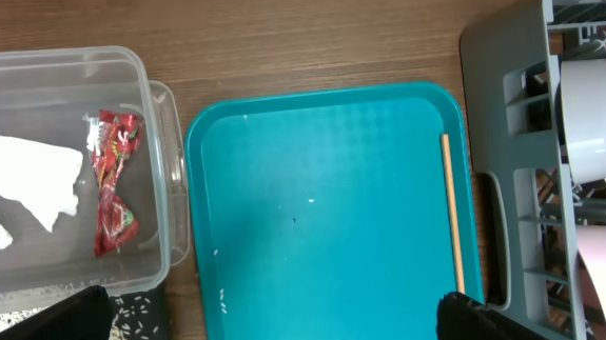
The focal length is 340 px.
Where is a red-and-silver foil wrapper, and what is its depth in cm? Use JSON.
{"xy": [111, 182], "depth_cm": 30.5}
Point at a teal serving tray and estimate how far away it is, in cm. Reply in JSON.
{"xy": [338, 225], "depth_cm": 37.3}
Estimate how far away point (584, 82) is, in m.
0.287
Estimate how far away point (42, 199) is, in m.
0.319
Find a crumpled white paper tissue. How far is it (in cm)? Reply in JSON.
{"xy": [1, 188], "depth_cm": 30.8}
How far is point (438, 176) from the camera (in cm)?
38.7
